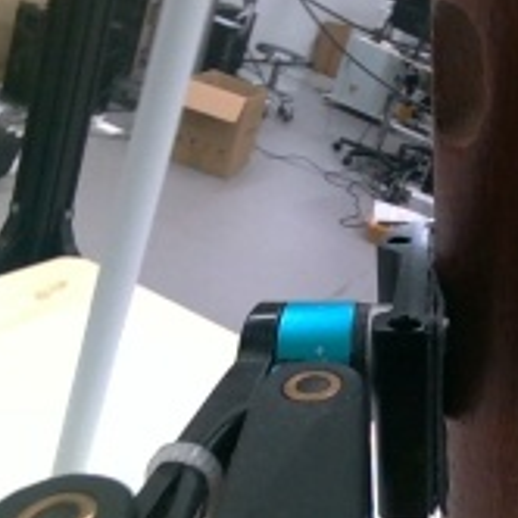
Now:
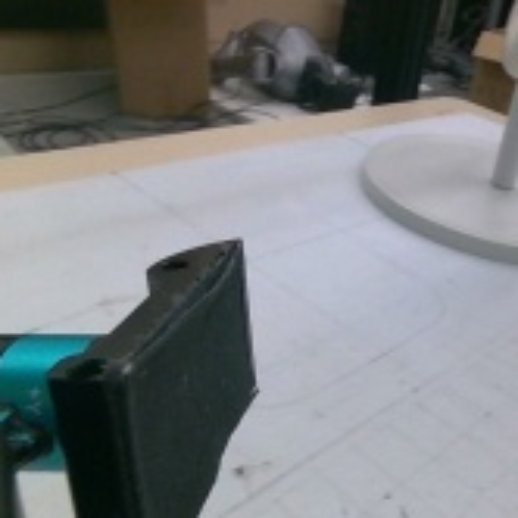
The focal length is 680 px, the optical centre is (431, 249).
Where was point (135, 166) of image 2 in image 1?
out of view
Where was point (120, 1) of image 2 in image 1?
out of view
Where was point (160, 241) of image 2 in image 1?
out of view
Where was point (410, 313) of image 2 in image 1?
out of view
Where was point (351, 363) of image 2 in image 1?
out of view
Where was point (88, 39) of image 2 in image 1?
out of view
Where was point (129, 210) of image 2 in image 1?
out of view
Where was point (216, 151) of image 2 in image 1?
out of view
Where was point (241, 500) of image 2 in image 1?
out of view
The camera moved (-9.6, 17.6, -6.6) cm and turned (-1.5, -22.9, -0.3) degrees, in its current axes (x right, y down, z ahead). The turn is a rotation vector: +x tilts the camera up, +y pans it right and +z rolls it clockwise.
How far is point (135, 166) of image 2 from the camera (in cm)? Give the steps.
Match in image 1: out of view, so can't triangulate
Depth ≈ 43.9 cm
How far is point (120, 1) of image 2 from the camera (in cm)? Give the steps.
Match in image 1: out of view, so can't triangulate
Depth ≈ 201.3 cm
